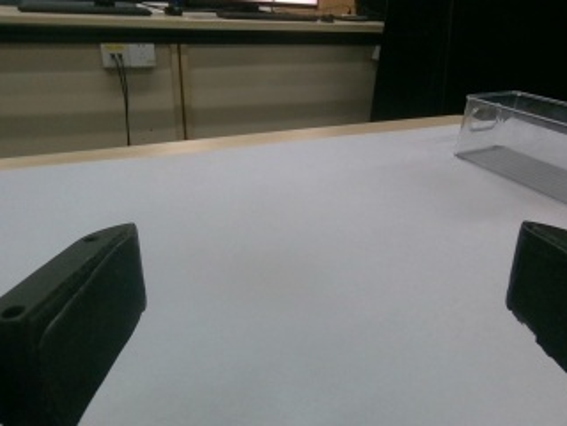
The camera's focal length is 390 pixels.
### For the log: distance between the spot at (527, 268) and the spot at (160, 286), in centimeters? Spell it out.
twenty-one centimetres

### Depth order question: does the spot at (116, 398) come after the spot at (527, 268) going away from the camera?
yep

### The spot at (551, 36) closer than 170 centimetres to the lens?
yep

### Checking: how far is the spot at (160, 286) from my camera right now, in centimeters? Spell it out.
twenty-four centimetres

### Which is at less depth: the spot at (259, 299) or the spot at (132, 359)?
the spot at (132, 359)

